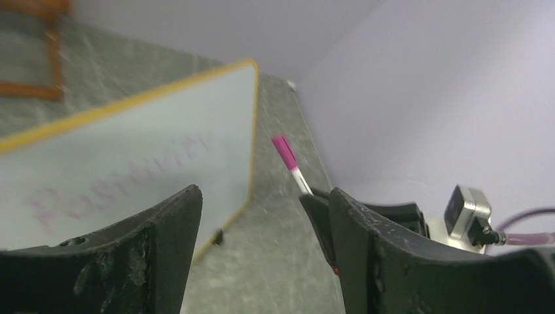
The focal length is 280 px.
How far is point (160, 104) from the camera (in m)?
0.28
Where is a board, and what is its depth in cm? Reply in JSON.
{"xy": [93, 167], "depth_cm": 23.3}
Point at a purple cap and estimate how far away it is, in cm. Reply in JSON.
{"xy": [280, 142], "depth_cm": 29.9}
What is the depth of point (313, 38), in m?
0.81
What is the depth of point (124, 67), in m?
0.56
